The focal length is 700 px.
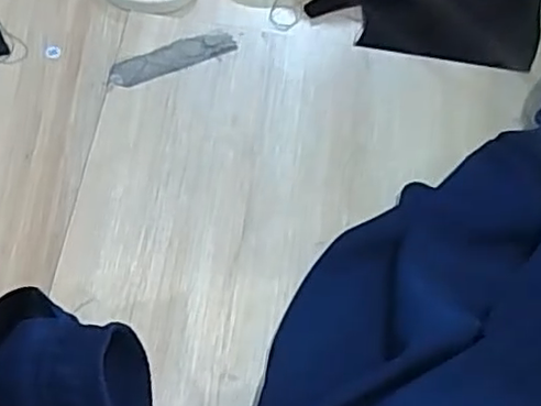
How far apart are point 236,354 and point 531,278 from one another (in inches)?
6.79

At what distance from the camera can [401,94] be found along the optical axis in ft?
1.722

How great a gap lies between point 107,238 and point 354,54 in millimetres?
244

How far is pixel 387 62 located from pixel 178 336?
0.272 metres

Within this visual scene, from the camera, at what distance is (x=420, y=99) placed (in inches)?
20.49

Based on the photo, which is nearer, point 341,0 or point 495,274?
point 495,274

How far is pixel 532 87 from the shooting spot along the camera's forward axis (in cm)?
54.9

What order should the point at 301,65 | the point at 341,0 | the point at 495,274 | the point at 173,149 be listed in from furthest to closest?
1. the point at 341,0
2. the point at 301,65
3. the point at 173,149
4. the point at 495,274

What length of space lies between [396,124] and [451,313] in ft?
0.531

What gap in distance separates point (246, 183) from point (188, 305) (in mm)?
100

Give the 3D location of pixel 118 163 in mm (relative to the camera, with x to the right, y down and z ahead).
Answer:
(-104, -27, 471)

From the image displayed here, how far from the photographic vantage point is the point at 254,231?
1.502 feet

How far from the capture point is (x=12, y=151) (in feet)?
1.682

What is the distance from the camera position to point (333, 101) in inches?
20.44

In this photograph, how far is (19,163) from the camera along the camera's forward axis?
1.671 feet

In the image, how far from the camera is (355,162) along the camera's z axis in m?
0.489

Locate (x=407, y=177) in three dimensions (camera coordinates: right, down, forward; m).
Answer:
(0.091, -0.016, 0.481)

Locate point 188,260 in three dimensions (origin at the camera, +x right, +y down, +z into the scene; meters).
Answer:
(-0.053, 0.037, 0.443)

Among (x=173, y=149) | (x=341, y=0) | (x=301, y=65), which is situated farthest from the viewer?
(x=341, y=0)

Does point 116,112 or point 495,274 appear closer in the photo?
point 495,274

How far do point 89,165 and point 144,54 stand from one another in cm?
10.4

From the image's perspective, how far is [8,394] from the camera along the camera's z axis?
0.332 m

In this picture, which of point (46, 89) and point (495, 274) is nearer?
point (495, 274)
